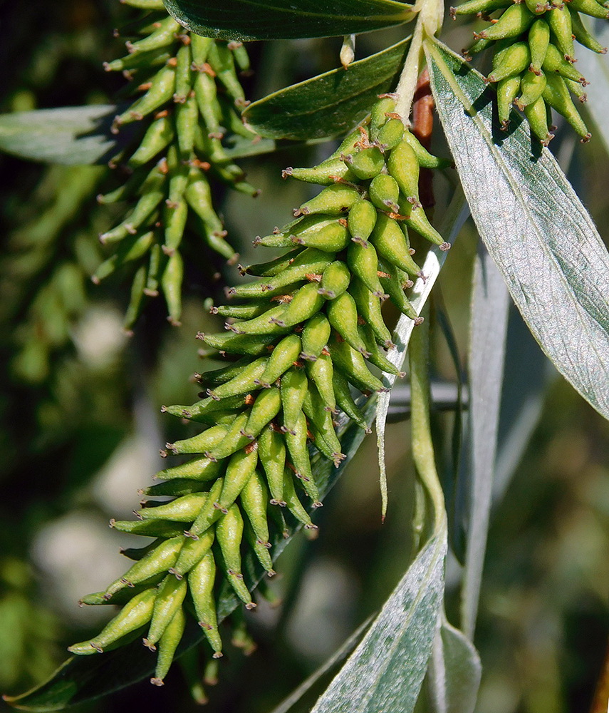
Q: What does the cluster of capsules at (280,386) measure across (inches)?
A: 0.4 in.
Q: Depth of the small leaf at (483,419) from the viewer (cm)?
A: 8.6 cm.
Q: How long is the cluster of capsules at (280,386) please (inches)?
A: 1.3 in.
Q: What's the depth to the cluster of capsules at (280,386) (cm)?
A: 6.5 cm.
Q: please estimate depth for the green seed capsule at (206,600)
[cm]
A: 6.6 cm.
